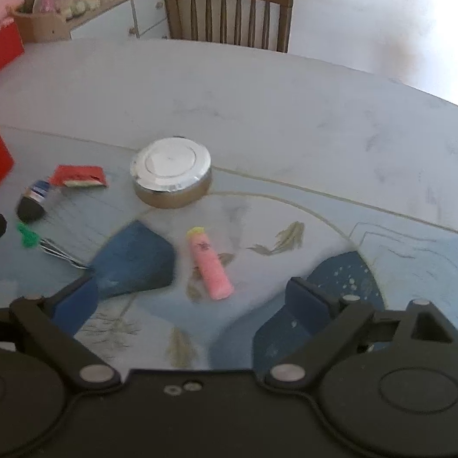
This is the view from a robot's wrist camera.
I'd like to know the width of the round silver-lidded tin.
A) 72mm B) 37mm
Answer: A
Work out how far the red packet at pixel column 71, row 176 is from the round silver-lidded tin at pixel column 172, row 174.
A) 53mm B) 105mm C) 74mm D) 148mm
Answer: B
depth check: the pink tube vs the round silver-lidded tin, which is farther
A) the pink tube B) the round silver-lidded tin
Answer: B
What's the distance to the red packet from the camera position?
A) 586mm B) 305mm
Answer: B
